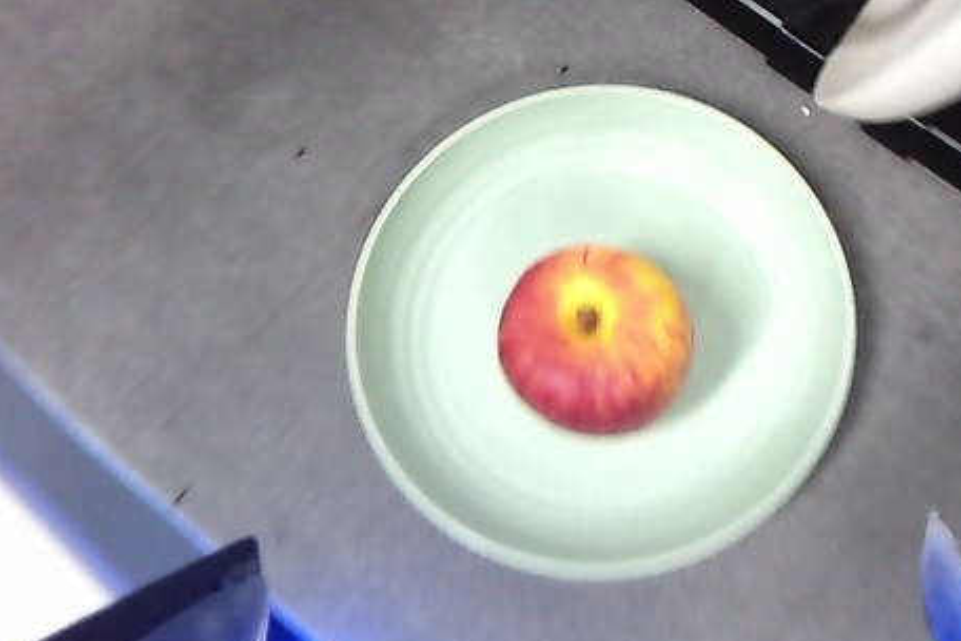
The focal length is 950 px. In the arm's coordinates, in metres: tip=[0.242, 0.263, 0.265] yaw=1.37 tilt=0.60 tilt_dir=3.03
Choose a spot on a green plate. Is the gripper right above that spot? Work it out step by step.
Green plate: at (641, 169)
Spot straight below the gripper: (637, 590)
Gap right in the image ~ 0.002 m
Gap up in the image ~ 0.173 m
Image right, in the arm's axes = (cos(yaw), sin(yaw)) = (cos(1.37), sin(1.37)) = (0.199, 0.980)
Image up, in the arm's axes = (-sin(yaw), cos(yaw)) = (-0.980, 0.199)
Move = gap right * image right + gap up * image up = 0.002 * (0.199, 0.980) + 0.173 * (-0.980, 0.199) = (-0.169, 0.036) m
New position = tip + move = (0.242, 0.263) + (-0.169, 0.036) = (0.073, 0.299) m
Length of the move = sqrt((-0.169)**2 + 0.036**2) = 0.173 m
Lined up (within 0.02 m)? 0.173 >= 0.02, so no
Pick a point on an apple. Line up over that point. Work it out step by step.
Apple: at (595, 323)
Spot straight below the gripper: (637, 590)
Gap right in the image ~ -0.013 m
Gap up in the image ~ 0.088 m
Image right, in the arm's axes = (cos(yaw), sin(yaw)) = (cos(1.37), sin(1.37)) = (0.199, 0.980)
Image up, in the arm's axes = (-sin(yaw), cos(yaw)) = (-0.980, 0.199)
Move = gap right * image right + gap up * image up = -0.013 * (0.199, 0.980) + 0.088 * (-0.980, 0.199) = (-0.089, 0.005) m
New position = tip + move = (0.242, 0.263) + (-0.089, 0.005) = (0.153, 0.268) m
Length of the move = sqrt((-0.089)**2 + 0.005**2) = 0.089 m
Lined up before moving (within 0.02 m)? 0.089 >= 0.02, so no
